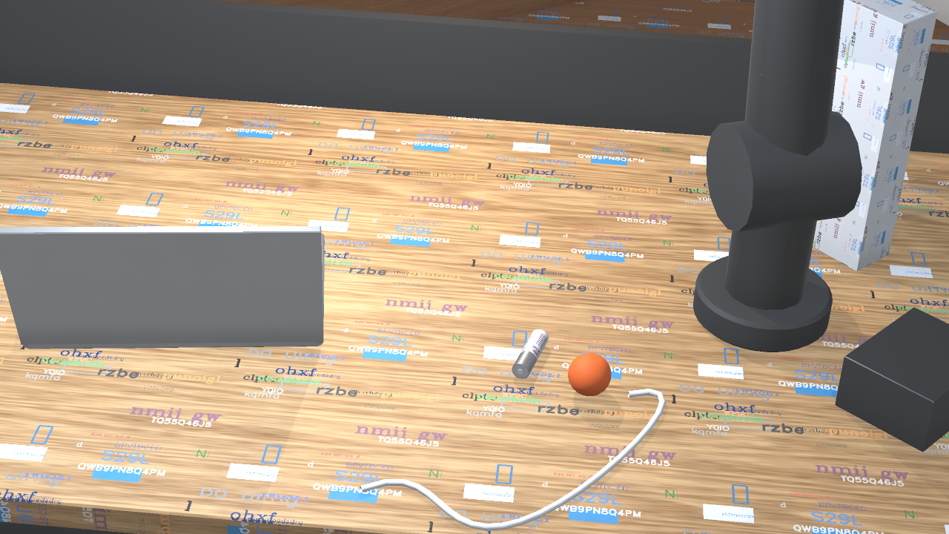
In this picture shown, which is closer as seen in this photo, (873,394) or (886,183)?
(873,394)

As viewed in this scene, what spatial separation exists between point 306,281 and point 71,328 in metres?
0.247

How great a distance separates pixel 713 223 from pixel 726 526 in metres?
0.525

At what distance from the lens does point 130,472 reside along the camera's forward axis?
1582 millimetres

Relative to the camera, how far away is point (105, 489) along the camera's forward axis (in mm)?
1562

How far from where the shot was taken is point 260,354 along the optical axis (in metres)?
1.744

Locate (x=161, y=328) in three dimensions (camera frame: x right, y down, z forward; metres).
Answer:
(-0.311, 0.061, 1.718)

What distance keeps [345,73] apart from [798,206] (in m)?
0.715

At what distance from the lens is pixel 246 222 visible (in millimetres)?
1953

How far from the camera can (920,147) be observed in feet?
7.153

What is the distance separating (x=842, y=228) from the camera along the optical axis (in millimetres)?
1910

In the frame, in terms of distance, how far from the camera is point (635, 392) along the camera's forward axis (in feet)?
5.590

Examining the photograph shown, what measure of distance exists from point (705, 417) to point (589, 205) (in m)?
0.406

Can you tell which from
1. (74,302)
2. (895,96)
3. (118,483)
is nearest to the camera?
(118,483)

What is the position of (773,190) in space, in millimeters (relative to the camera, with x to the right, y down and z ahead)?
(292, -75, 1682)

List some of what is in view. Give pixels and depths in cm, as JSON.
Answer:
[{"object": "box", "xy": [901, 380], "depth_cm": 164.5}]

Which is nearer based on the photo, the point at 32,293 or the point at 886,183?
the point at 32,293

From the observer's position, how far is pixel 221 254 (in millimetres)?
1622
